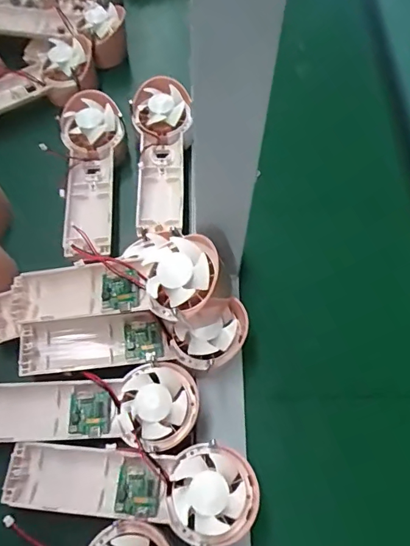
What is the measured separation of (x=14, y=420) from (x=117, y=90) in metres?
0.398

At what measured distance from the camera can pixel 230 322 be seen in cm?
34.7

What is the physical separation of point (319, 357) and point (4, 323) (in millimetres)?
304

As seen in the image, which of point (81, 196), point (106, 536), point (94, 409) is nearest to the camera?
point (106, 536)

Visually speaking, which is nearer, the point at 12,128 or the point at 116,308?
the point at 116,308

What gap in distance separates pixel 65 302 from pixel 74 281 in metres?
0.019

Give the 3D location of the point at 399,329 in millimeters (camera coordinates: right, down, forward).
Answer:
(194, 57, 447)

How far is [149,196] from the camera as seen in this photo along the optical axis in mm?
435

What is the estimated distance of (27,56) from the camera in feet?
1.677

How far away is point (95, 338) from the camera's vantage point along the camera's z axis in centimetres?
35.8

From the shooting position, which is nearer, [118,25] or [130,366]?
[130,366]

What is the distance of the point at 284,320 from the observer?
0.454 m

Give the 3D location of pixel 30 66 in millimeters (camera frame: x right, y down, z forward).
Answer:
(-192, -226, 487)

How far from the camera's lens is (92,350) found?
1.168 ft

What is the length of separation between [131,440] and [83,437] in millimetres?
35

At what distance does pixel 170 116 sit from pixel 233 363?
9.73 inches

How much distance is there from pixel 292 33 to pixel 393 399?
0.378 m

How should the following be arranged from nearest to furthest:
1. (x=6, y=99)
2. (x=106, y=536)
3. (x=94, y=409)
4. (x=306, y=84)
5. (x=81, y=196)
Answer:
(x=106, y=536) < (x=94, y=409) < (x=81, y=196) < (x=6, y=99) < (x=306, y=84)

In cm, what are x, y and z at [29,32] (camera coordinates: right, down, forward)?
(-19.2, -26.4, 48.7)

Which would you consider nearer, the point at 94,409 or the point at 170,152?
the point at 94,409

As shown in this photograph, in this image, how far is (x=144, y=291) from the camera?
33.9cm

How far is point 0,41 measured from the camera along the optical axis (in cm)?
49.6

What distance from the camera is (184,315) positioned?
0.316m
